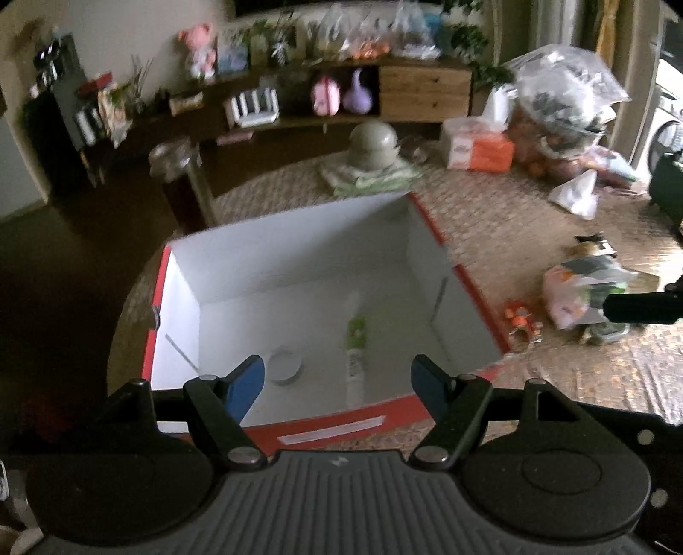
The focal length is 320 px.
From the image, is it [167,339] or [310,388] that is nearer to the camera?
[167,339]

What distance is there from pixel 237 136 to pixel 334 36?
0.881 meters

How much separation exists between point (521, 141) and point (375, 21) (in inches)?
57.14

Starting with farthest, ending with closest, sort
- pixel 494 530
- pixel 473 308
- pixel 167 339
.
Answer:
1. pixel 167 339
2. pixel 473 308
3. pixel 494 530

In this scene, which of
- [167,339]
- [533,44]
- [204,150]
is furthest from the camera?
[204,150]

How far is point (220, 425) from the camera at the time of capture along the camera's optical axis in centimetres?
7.1

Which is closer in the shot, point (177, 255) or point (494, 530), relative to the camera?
point (494, 530)

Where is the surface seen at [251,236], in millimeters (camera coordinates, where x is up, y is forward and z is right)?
(51, 332, -94)

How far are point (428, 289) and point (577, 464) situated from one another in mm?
304

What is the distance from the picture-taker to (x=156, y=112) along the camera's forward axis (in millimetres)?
1570

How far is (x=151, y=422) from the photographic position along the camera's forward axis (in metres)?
0.064

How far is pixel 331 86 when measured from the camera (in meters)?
1.454

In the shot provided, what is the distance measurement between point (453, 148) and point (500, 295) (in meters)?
0.305

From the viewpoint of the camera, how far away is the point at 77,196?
1818 millimetres

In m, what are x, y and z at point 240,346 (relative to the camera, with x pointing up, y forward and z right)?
(-0.070, 0.344, -0.111)

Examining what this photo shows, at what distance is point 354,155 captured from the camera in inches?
20.75

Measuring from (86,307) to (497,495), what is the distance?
5.224 ft

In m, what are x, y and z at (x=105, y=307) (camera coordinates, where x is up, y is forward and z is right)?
(-0.101, 1.108, -1.004)

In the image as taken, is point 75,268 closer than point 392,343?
No

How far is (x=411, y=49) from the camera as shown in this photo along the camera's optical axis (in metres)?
1.341

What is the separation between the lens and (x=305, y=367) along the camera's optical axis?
32.4cm

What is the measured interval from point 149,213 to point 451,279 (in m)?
1.708

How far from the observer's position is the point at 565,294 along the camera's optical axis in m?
0.304
